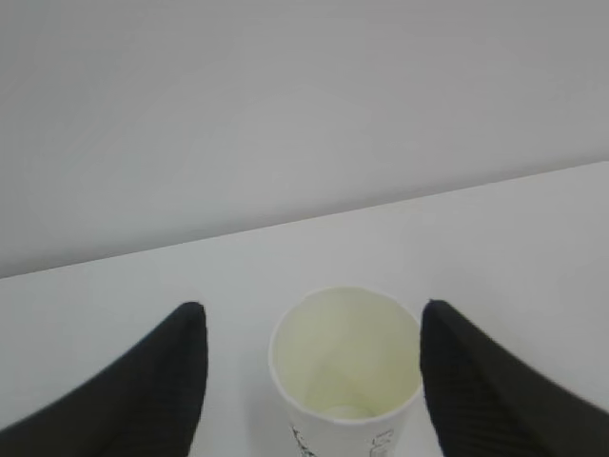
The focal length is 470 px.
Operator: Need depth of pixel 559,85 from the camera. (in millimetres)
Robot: 532
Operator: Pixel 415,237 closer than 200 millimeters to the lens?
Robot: no
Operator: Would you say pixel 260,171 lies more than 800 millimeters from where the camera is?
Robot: no
